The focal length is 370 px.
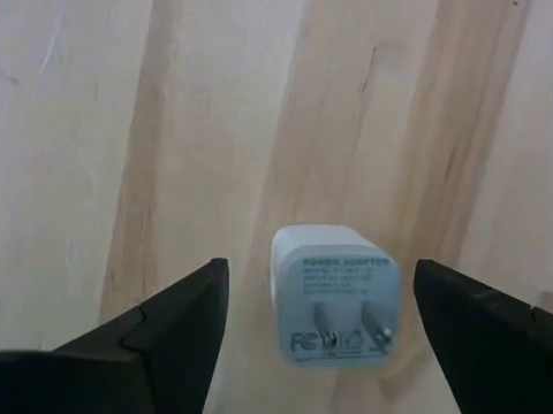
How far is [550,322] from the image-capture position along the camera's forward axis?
6.6 cm

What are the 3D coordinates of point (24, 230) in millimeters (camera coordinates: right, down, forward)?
(-81, 8, 122)

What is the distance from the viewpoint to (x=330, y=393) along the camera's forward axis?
143 mm

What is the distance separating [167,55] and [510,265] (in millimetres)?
146

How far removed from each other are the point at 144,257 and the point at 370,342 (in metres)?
0.078

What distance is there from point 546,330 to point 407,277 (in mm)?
76

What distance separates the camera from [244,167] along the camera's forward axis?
125 millimetres

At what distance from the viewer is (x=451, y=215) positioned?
0.445ft

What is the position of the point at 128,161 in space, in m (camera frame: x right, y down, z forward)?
(-0.047, -0.015, 0.122)

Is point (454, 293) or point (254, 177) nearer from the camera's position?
point (454, 293)

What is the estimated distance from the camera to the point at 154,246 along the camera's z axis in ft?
0.417

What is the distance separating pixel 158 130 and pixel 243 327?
0.074 m

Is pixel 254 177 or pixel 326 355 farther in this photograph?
pixel 254 177

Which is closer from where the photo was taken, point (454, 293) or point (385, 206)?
point (454, 293)

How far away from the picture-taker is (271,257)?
12.8 centimetres

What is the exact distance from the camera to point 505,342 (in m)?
0.067

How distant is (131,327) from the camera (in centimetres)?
6.6

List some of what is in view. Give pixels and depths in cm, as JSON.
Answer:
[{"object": "white plug adapter", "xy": [334, 292], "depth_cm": 9.3}]
